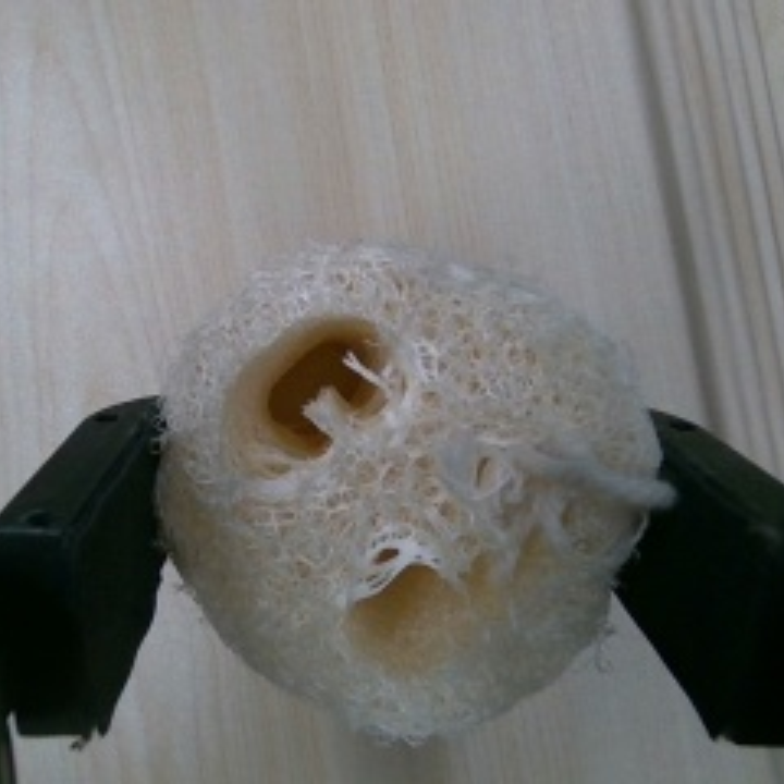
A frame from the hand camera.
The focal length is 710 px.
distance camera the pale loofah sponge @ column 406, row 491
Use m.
0.079 m
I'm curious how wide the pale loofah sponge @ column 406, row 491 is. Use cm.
5.9 cm
